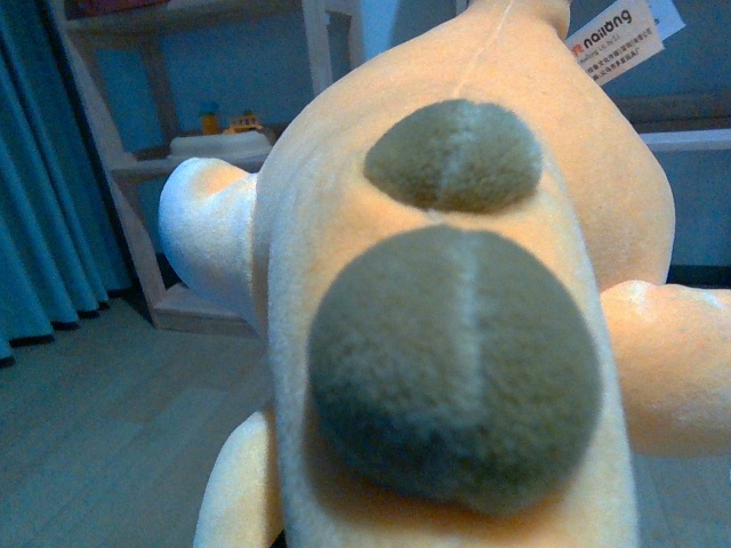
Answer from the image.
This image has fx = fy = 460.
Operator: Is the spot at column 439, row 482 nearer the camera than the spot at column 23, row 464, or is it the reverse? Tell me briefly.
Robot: Should be the spot at column 439, row 482.
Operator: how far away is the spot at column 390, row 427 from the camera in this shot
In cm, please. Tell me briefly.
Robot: 6.2 centimeters.
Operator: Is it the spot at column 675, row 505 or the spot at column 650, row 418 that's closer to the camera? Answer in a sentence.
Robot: The spot at column 650, row 418 is the nearer one.
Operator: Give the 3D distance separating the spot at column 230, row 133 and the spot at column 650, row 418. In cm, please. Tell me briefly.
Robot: 107.7 centimeters or so.
